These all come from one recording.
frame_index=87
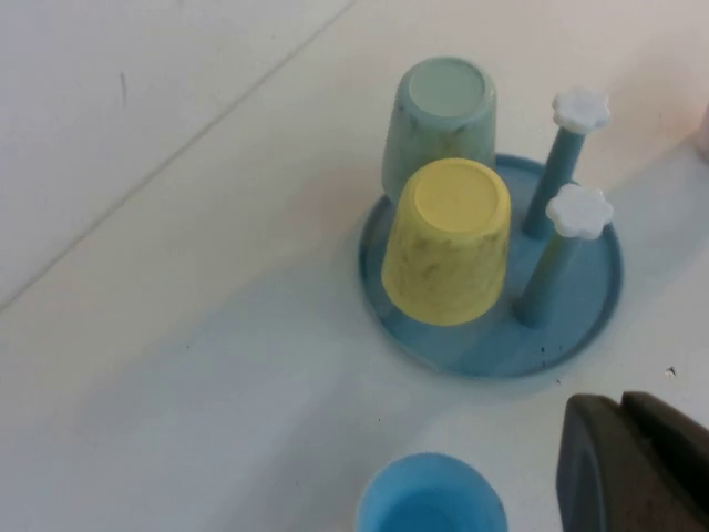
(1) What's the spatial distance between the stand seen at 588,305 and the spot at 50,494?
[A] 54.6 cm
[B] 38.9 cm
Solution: B
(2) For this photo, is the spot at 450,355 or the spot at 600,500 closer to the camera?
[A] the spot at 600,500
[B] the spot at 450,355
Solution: A
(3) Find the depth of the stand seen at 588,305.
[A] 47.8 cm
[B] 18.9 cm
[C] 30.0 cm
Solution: A
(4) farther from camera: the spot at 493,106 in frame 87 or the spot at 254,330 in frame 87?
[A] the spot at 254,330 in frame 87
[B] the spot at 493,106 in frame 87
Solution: A
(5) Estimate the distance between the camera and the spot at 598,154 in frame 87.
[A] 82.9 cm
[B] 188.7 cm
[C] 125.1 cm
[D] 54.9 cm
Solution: D
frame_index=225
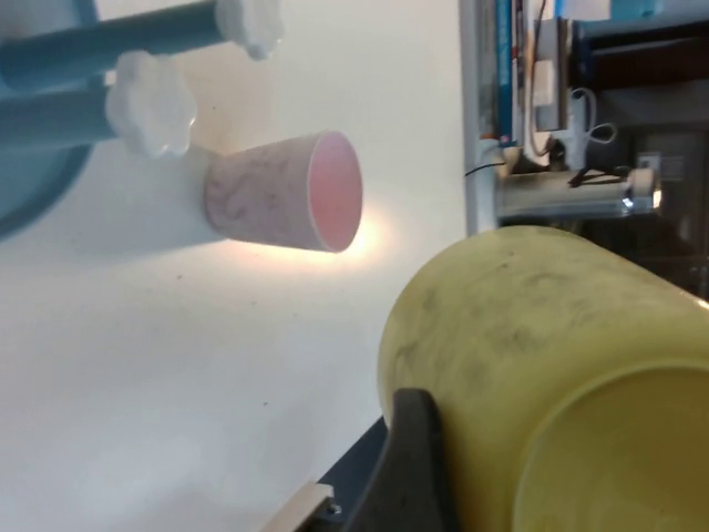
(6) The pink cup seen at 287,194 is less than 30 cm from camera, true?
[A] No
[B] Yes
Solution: A
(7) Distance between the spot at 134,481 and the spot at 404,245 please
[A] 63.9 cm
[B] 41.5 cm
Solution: B
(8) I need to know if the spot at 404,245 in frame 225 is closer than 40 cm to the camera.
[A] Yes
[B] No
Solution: B
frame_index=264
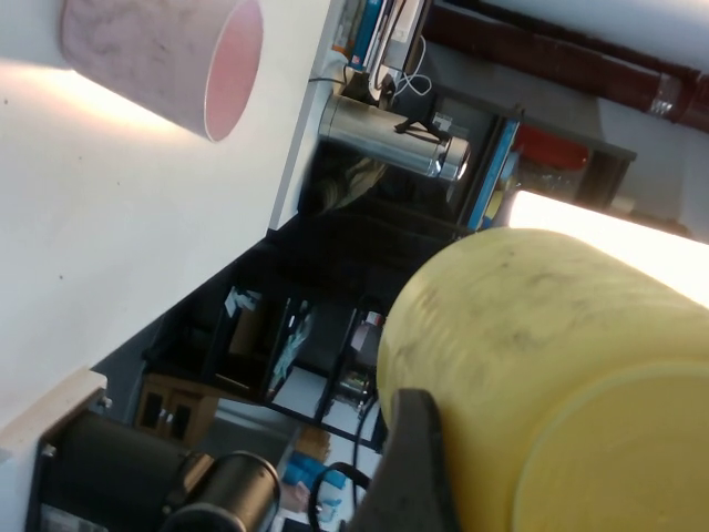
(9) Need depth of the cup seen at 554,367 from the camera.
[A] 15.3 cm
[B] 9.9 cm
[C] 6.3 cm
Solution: B
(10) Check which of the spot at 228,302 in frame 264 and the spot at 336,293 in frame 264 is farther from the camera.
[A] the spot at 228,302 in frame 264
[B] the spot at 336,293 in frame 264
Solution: A
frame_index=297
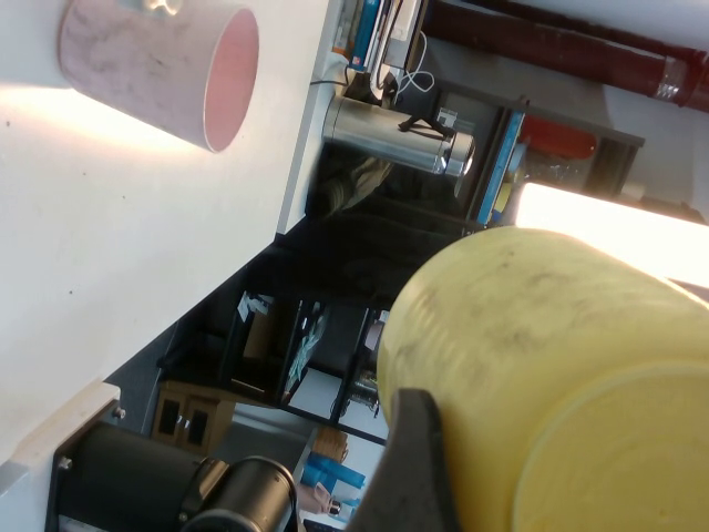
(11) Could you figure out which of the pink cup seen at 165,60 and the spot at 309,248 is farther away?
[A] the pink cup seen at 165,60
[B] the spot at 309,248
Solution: B
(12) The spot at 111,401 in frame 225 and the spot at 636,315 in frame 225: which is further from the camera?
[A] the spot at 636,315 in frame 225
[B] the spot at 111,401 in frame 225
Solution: B
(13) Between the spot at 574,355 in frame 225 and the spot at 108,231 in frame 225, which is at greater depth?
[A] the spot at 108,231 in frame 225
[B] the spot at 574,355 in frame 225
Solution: A
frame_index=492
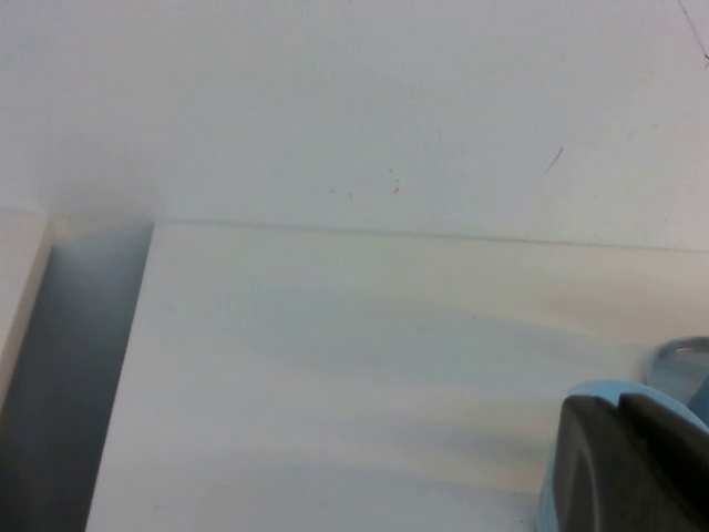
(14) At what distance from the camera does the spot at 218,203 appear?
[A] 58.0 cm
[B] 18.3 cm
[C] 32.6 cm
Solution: A
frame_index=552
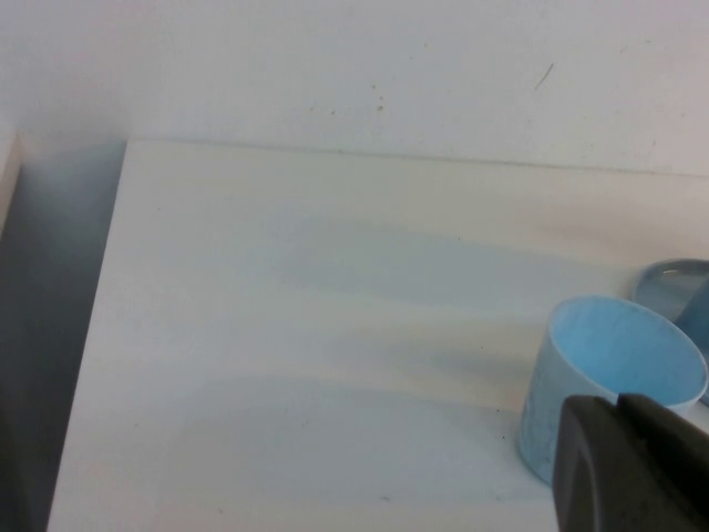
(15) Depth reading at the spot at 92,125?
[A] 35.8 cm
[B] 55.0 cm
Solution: B
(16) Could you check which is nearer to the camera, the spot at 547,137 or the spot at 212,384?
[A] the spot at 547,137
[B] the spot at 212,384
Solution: B
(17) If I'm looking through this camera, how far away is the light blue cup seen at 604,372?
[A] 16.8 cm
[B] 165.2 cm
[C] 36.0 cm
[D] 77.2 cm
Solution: C
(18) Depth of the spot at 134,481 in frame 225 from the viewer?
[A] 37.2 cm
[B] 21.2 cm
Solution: A
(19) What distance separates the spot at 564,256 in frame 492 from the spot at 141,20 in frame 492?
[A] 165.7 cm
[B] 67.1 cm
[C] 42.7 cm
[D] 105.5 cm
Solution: C
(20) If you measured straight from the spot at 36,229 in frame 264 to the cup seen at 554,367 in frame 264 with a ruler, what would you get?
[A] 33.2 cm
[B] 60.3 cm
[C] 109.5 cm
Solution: A
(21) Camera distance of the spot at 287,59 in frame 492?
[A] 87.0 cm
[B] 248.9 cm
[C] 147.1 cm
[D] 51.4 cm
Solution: D
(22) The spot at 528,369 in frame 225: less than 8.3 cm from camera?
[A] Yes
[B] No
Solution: B
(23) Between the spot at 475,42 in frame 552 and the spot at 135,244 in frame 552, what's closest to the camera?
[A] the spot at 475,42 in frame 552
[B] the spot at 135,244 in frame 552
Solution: B
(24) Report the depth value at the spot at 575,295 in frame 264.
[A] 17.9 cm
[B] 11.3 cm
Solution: B
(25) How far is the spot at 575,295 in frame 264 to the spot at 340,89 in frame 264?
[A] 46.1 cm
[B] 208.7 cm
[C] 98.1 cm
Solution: C
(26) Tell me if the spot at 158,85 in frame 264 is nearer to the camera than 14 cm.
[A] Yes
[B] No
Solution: B
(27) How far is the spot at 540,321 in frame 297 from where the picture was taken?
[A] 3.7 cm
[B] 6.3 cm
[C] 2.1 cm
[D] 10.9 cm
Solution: D
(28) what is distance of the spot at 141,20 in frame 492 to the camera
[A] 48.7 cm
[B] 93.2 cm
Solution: A
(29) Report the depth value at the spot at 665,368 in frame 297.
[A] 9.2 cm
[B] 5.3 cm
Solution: A
